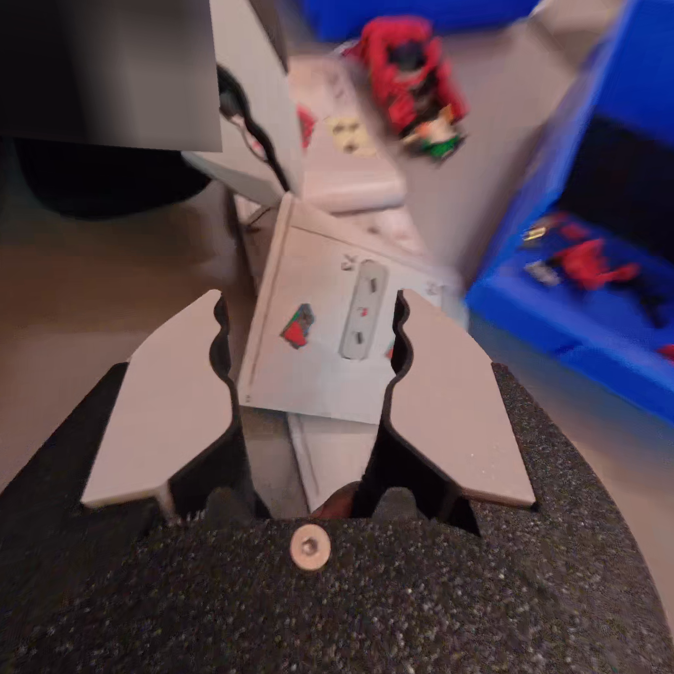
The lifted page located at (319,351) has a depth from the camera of 7 in.
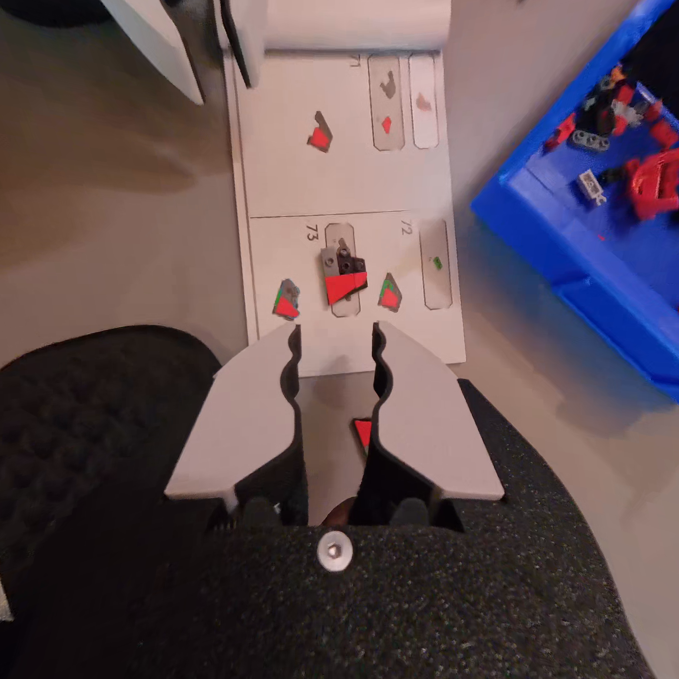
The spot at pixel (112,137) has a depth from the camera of 7 in.
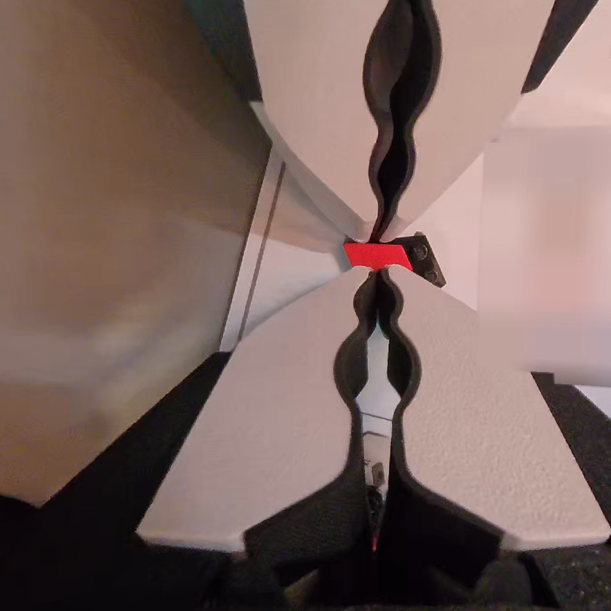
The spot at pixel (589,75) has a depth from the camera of 5 in.
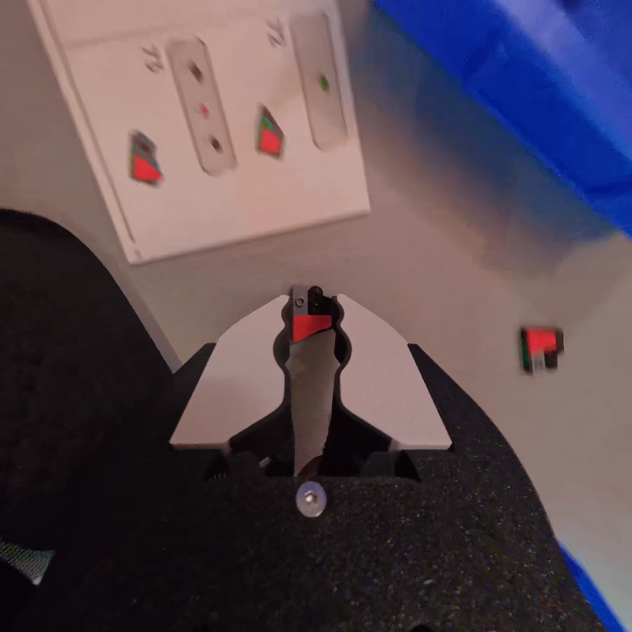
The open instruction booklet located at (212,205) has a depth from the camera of 5 in.
